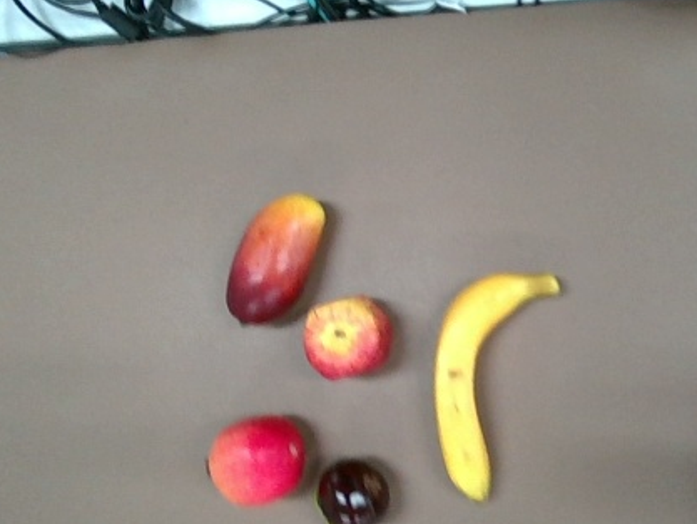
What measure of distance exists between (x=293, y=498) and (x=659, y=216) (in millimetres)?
395

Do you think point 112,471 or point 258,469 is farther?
point 112,471

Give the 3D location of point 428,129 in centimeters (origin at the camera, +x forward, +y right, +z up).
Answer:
(57.5, 7.1, 11.4)

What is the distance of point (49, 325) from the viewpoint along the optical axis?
0.663 metres

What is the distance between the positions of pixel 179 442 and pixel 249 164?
0.268m

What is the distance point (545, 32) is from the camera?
0.556 meters

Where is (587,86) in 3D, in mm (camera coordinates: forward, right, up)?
(540, 200, 146)

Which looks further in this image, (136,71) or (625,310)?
(136,71)

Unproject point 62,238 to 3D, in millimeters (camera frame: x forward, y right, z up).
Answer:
(670, -283, 22)

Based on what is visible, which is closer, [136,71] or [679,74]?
[679,74]

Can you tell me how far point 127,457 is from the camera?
621 mm

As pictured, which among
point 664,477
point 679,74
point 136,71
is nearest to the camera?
point 664,477

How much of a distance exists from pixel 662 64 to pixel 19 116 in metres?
0.618

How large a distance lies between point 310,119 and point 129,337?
269mm

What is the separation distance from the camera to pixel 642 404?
1.626 feet

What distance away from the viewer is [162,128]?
2.137ft

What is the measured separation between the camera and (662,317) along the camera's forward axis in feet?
1.639

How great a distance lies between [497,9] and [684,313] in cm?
30.2

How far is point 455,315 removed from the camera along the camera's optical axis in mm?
513

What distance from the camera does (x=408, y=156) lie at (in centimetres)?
57.7

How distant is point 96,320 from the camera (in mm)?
648

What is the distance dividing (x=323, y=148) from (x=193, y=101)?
0.466ft

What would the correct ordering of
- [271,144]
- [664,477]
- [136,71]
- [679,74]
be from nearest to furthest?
1. [664,477]
2. [679,74]
3. [271,144]
4. [136,71]
